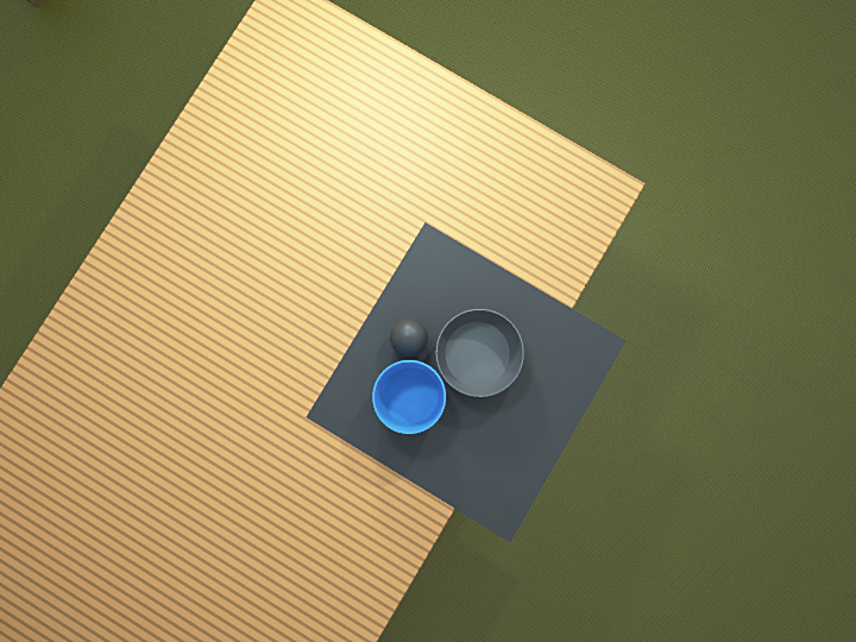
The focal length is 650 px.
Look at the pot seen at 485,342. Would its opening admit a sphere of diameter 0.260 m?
No
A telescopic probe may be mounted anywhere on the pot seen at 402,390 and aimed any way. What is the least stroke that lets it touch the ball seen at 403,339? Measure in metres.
0.011
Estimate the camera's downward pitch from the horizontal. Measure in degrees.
85
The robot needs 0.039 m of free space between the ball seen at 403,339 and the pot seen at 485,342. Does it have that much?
No
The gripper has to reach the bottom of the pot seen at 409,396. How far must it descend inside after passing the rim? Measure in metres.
0.091
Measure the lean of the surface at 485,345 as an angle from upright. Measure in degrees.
90
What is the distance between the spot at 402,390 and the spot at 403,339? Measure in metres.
0.112
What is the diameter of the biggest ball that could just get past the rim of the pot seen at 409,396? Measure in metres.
0.121
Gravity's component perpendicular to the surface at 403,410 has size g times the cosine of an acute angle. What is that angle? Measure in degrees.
0
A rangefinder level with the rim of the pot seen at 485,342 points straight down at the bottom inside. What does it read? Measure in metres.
0.061
